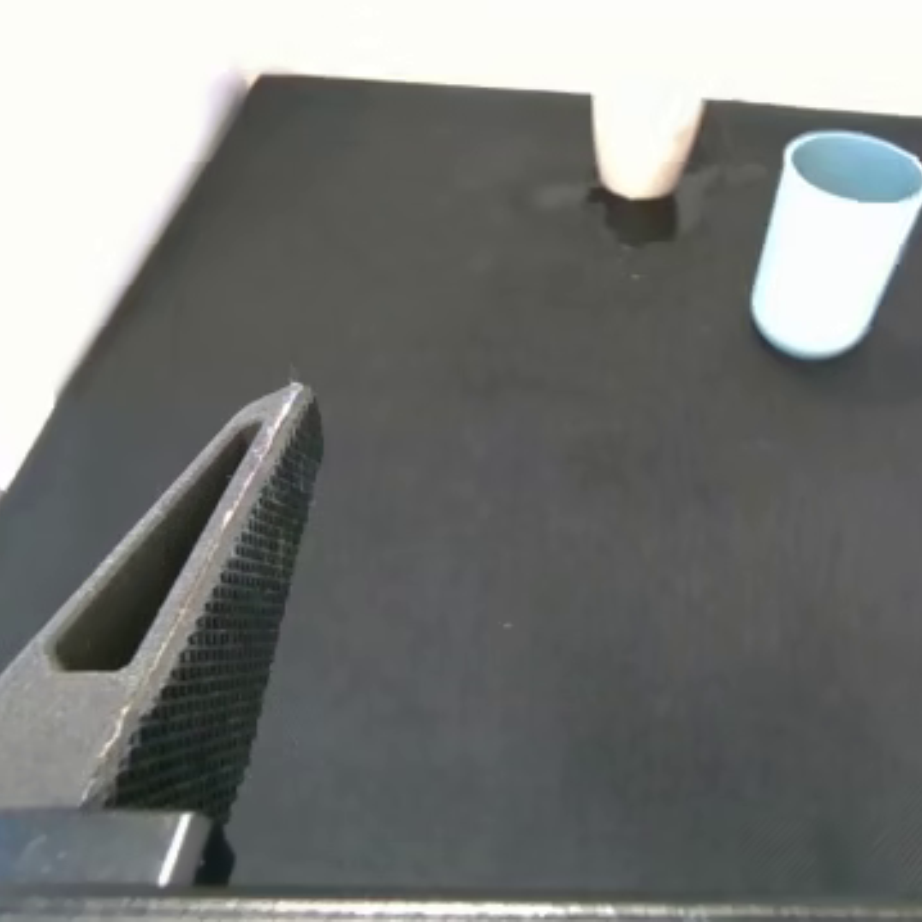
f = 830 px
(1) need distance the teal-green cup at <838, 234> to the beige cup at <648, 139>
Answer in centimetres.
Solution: 18.1 centimetres
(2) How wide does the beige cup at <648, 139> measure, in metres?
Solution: 0.065 metres
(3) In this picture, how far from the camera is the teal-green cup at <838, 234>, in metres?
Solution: 0.393 metres
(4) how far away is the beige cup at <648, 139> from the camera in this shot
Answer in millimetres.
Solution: 526 millimetres
